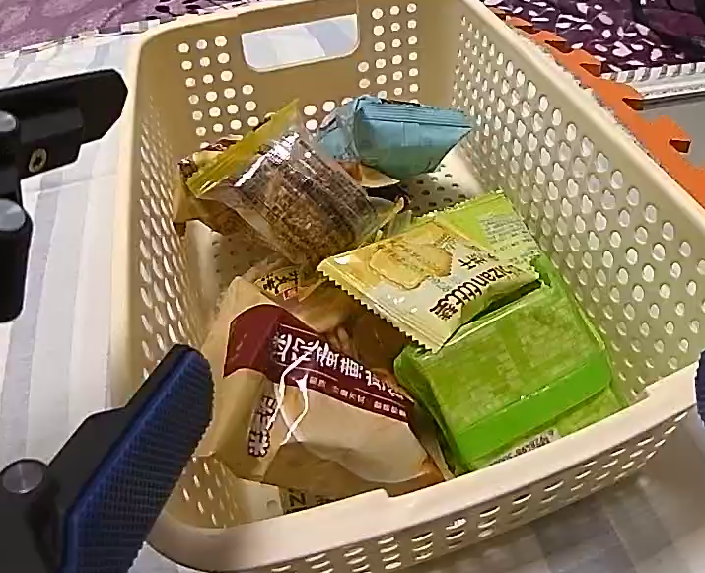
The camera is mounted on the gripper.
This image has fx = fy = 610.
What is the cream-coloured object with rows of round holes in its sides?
A plastic basket
What distance separates point x=589, y=298 from the camera? Reply in plain English.
The distance from the camera to point x=589, y=298 is 0.253 m.
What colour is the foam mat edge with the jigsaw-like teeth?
Orange
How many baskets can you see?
There is one basket.
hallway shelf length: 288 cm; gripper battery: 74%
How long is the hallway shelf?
288 cm
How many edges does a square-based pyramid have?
Eight
